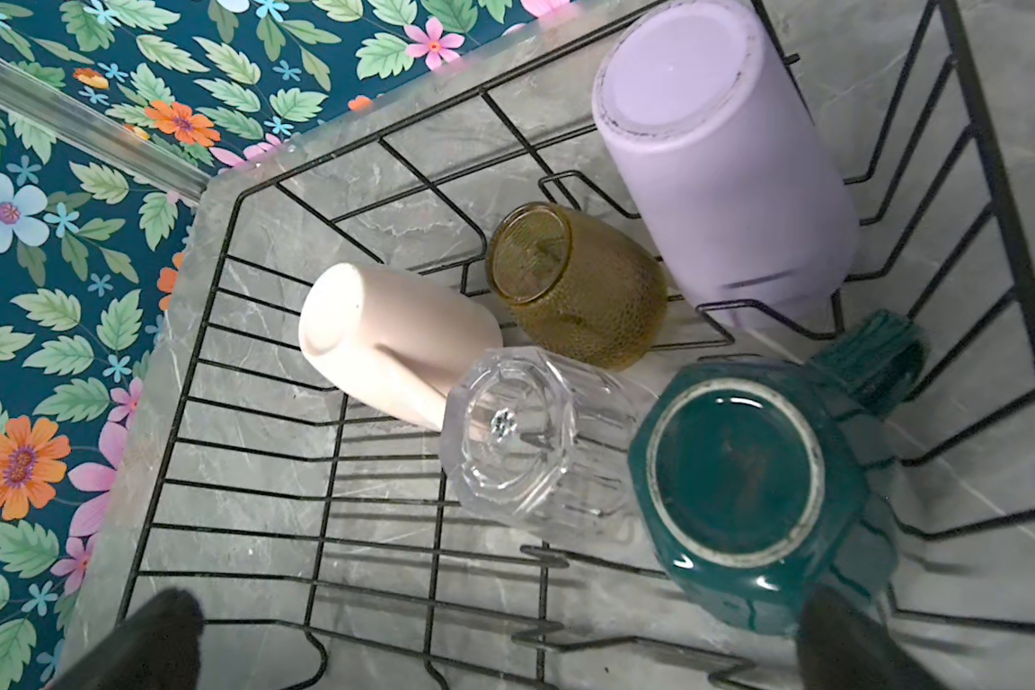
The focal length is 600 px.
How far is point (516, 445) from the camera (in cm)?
24.0
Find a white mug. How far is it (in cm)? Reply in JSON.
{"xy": [393, 338], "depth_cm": 31.3}
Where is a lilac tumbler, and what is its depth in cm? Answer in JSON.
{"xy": [722, 158], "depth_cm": 19.9}
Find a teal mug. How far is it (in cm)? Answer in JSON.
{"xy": [765, 464], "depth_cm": 16.2}
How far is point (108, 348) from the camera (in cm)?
77.9
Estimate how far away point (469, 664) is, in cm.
34.2
